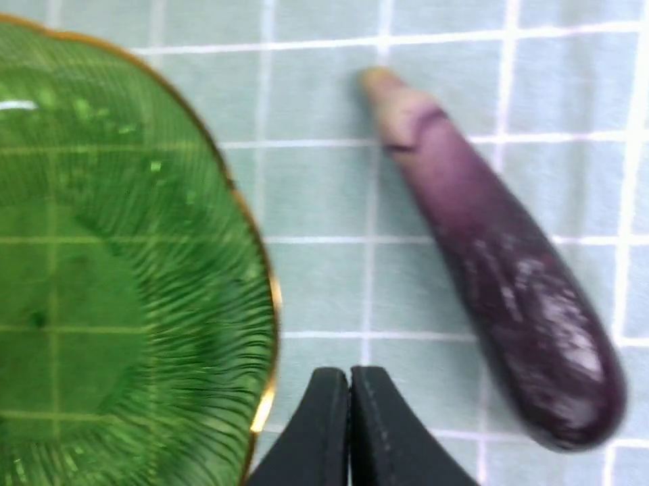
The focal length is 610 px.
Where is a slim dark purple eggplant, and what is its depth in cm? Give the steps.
Position in the image: (549, 349)
Edges: (413, 89), (597, 445)
Size in the image = sqrt((597 - 413)^2 + (445 - 89)^2) = 401 px
True size: about 14.0 cm
Depth = focal length * true size / size in the image = 610 * 14.0 / 401 = 21.3 cm
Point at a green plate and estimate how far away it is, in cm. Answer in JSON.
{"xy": [80, 299], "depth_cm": 26.7}
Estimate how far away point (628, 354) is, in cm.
22.7
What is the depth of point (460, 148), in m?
0.218
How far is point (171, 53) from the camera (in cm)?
25.1
